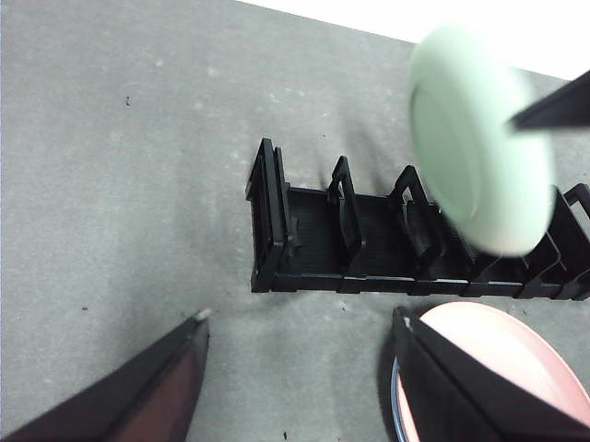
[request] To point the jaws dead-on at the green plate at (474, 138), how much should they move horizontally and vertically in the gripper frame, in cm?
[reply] Right 11.0 cm, up 2.6 cm.
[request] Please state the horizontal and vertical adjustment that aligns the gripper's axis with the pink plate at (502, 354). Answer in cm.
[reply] Right 19.3 cm, down 19.1 cm.
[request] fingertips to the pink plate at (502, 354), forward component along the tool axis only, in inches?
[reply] 9.1 in.
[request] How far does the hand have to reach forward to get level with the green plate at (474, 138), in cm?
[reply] 16.7 cm.
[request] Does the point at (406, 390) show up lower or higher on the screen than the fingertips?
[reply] Lower.
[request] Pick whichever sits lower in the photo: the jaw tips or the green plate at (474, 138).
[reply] The jaw tips.
